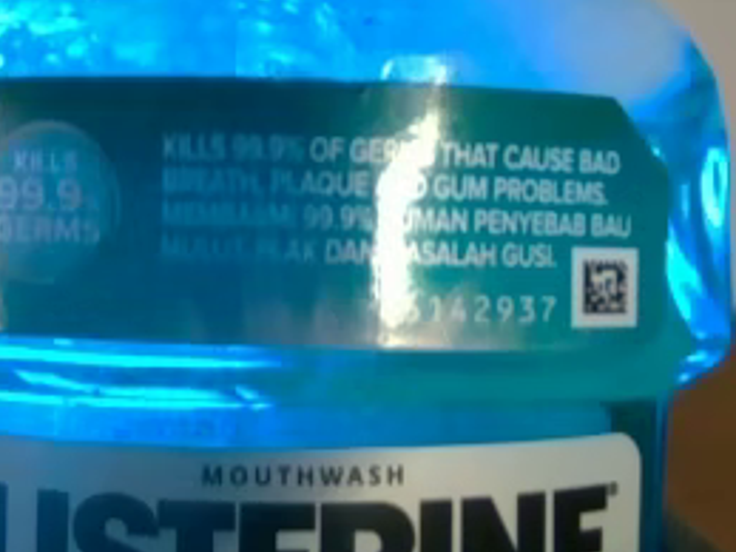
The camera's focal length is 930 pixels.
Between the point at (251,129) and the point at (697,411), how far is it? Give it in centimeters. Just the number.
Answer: 19.5
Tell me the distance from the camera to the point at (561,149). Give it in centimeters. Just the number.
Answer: 6.8
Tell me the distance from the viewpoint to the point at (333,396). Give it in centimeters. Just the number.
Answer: 6.3
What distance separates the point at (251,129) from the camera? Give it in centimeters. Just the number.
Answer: 6.2
